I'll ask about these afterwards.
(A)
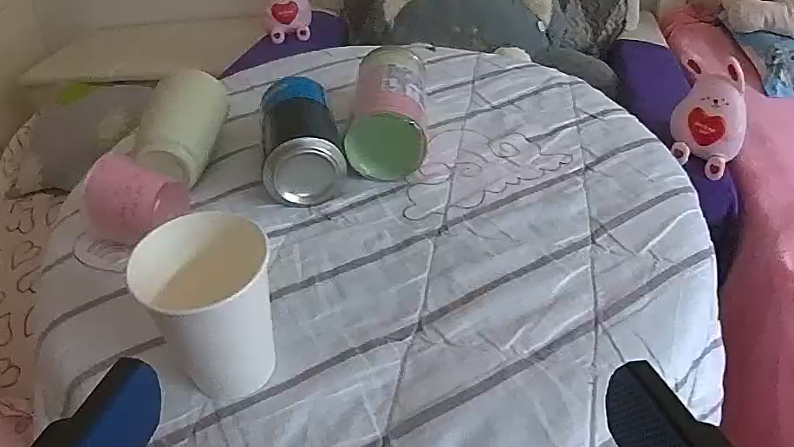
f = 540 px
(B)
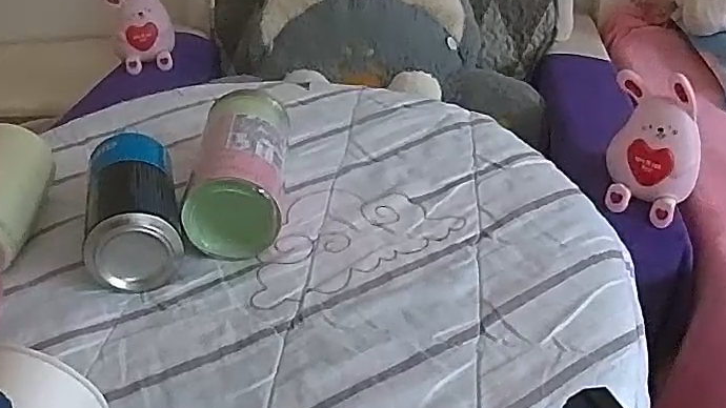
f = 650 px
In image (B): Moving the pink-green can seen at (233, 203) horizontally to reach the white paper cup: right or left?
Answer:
left
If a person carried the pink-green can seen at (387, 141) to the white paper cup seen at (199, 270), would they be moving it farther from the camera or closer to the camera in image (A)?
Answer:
closer
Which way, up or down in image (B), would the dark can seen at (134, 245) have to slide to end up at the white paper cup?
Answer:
down
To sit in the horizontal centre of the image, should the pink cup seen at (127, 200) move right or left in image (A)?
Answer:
right
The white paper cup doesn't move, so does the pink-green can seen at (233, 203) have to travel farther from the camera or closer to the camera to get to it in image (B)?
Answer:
closer
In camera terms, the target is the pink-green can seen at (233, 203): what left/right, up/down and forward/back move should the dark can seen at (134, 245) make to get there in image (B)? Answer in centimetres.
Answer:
6.0 cm right, 2.6 cm up, 2.1 cm forward
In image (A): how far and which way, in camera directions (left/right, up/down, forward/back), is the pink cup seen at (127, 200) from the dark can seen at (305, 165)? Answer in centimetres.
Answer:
12.7 cm left, 2.7 cm down, 3.7 cm back
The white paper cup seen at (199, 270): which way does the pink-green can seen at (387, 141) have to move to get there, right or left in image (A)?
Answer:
left
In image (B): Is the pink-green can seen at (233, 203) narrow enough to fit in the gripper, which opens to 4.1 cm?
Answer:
nope
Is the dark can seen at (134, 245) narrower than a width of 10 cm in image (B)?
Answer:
yep
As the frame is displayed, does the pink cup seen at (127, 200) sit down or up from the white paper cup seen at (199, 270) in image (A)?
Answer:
up
